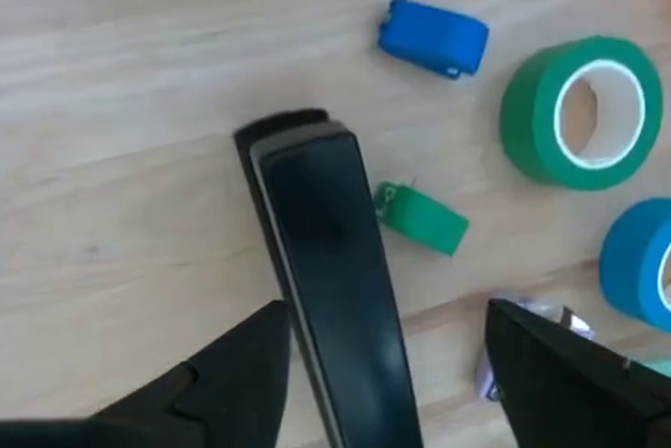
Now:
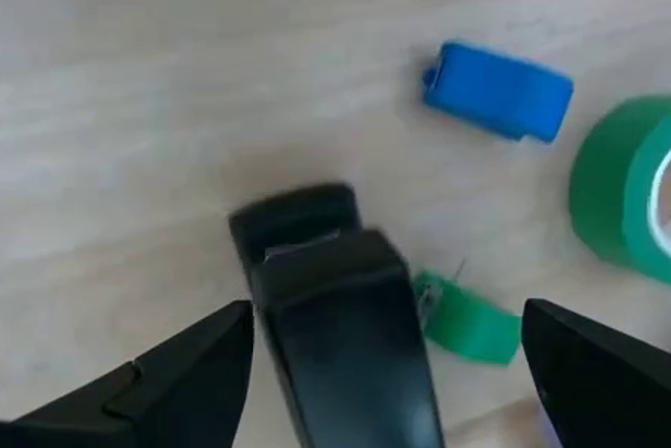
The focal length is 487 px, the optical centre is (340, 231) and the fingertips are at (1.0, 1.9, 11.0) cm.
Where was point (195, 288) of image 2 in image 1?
[208, 190]
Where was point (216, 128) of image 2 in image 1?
[219, 67]
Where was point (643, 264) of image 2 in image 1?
[554, 172]
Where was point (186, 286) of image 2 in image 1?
[201, 188]
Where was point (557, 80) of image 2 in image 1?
[475, 23]
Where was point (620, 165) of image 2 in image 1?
[530, 93]
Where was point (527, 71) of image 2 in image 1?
[452, 18]
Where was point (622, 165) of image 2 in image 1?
[531, 93]
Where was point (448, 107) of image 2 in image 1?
[394, 49]
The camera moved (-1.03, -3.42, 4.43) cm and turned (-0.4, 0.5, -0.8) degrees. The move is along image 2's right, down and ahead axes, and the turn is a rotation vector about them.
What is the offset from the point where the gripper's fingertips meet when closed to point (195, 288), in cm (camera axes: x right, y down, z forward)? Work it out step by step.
In image 1: (208, 190)
Lens distortion: small
With the camera's turn undone = (208, 190) rotated by (0.4, -0.5, 0.8) degrees = (204, 185)
Disparity in y = 185 - 288 = -103 px
Pixels from centre = 185 - 231 = -46 px
Depth = (focal length · move down - pixels from centre · move ahead) / disparity = (487 · (-3.42) - (-46) · 4.43) / (-103) = (-1665.54 - (-203.78)) / (-103) = -1461.76 / (-103) = 14.2 cm
Right of the camera = (x - centre x) · depth / focal length = (195 - 340) · 14.2 / 487 = -4.2 cm
Down from the camera = (y - centre y) · depth / focal length = (288 - 231) · 14.2 / 487 = 1.7 cm
From the fingertips = (right, down, depth) - fingertips = (-4.2, 1.7, 14.2) - (1.0, 1.9, 11.0) = (-5.2, -0.2, 3.2) cm
Would the fingertips close on that exact spot? no
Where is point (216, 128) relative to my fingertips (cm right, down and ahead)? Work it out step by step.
In image 1: (219, 67)
Lens distortion: small
With the camera's turn undone = (219, 67) rotated by (0.4, -0.5, 0.8) degrees = (217, 61)
Disparity in y = 61 - 128 = -67 px
Pixels from centre = 61 - 231 = -170 px
Depth = (focal length · move down - pixels from centre · move ahead) / disparity = (487 · (-3.42) - (-170) · 4.43) / (-67) = (-1665.54 - (-753.1)) / (-67) = -912.44 / (-67) = 13.6 cm
Right of the camera = (x - centre x) · depth / focal length = (216 - 340) · 13.6 / 487 = -3.5 cm
Down from the camera = (y - centre y) · depth / focal length = (128 - 231) · 13.6 / 487 = -2.9 cm
From the fingertips = (right, down, depth) - fingertips = (-3.5, -2.9, 13.6) - (1.0, 1.9, 11.0) = (-4.5, -4.8, 2.6) cm
Would the fingertips close on that exact spot? no
